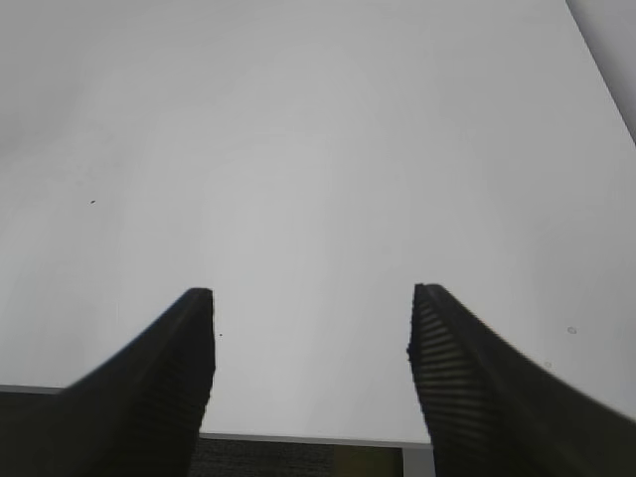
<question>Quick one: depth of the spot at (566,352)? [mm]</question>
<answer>360 mm.</answer>
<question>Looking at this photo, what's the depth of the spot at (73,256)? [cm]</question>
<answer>40.0 cm.</answer>
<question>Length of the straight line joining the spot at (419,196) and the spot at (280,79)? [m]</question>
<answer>0.210 m.</answer>
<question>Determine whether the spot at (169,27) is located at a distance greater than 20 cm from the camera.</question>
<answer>Yes.</answer>
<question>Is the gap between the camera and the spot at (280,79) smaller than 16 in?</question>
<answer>No.</answer>
